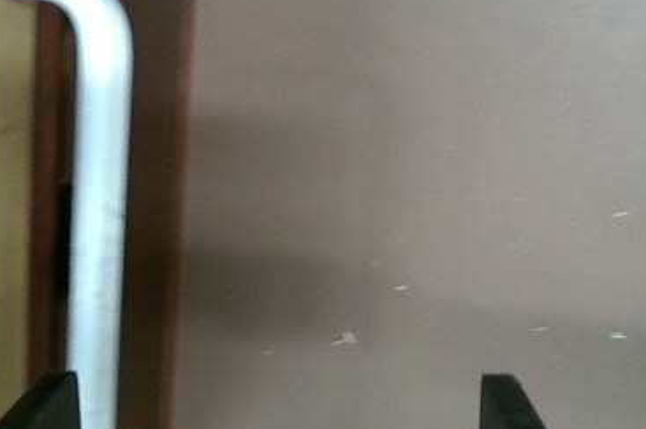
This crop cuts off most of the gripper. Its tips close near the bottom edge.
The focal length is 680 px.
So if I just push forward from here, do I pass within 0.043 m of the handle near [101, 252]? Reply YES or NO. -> NO
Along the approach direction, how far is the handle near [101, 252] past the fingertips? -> Roughly 0.018 m.
